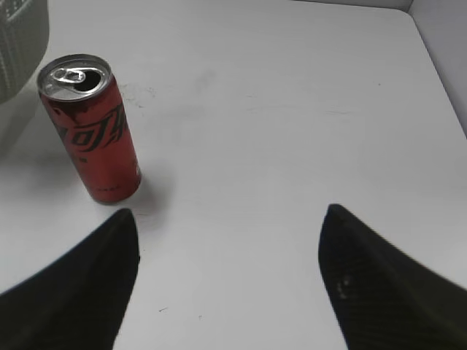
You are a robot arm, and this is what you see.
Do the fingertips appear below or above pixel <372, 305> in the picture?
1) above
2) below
1)
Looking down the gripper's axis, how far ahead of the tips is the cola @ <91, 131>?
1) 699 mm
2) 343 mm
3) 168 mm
3)
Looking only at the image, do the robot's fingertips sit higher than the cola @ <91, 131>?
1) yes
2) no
2)
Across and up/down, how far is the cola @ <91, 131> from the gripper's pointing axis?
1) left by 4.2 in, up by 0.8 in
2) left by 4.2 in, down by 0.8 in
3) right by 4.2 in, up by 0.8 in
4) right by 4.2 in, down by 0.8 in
2)
